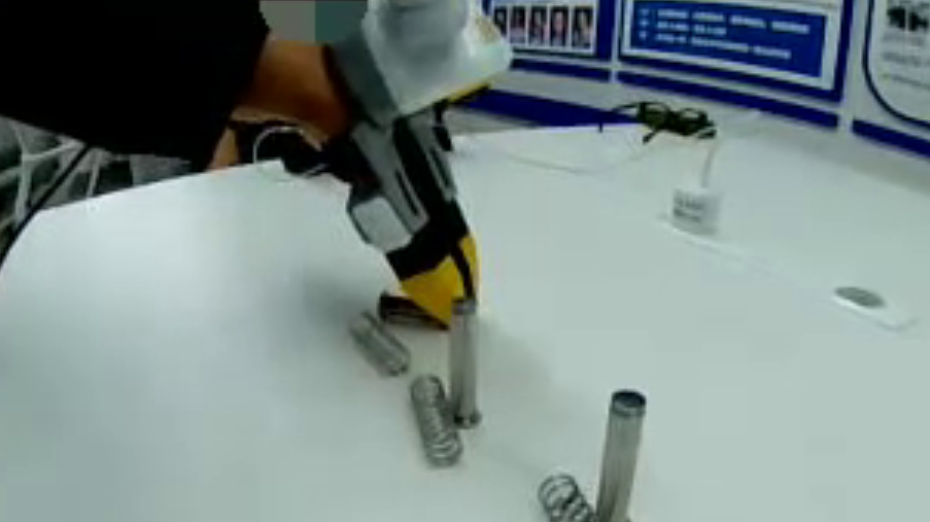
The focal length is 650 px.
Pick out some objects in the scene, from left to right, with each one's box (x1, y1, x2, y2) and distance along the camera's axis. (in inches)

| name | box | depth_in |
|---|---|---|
| metal spring | [349, 312, 411, 377] | 12.9 |
| metal spring | [411, 374, 463, 466] | 10.4 |
| silver metal rod | [448, 300, 482, 429] | 10.9 |
| small white bottle | [670, 136, 723, 238] | 21.4 |

